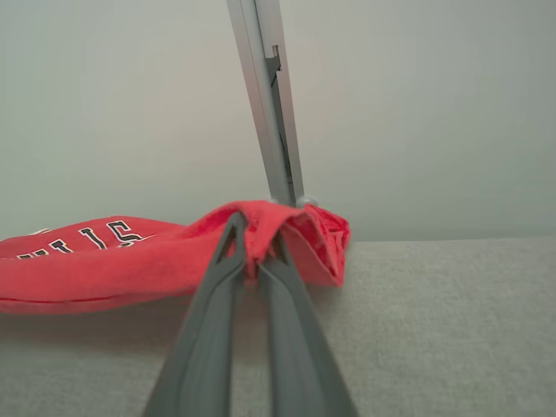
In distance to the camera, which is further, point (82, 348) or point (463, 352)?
point (82, 348)

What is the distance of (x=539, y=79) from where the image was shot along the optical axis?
0.371 metres

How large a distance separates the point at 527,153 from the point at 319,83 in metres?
0.320

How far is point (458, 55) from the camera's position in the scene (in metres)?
0.370

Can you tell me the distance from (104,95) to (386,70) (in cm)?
45.8

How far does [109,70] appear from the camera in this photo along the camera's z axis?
0.443 m

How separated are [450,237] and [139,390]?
1.791ft

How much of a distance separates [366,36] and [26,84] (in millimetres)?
594

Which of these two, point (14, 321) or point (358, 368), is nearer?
point (358, 368)

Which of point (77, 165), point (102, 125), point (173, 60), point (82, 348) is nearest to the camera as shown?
point (82, 348)

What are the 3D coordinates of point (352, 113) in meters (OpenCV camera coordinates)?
(0.111, -0.144, 0.434)

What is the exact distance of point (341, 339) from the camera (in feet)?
0.594

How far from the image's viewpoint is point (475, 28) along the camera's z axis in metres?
0.350

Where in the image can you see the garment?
(89, 267)

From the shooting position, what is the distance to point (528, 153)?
428mm

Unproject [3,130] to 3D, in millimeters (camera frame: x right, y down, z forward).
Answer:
(-597, -170, 553)

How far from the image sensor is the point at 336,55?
1.281 ft

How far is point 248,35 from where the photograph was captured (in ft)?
1.290
